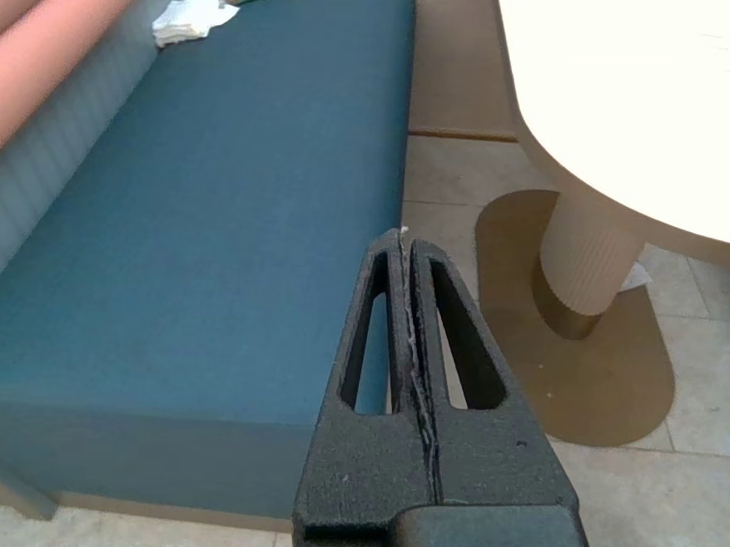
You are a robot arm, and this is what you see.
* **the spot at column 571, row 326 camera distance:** 46 inches
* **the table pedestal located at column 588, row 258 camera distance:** 40 inches
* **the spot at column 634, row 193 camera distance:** 15 inches
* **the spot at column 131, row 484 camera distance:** 30 inches
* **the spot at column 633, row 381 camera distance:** 45 inches
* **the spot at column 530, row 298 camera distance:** 50 inches
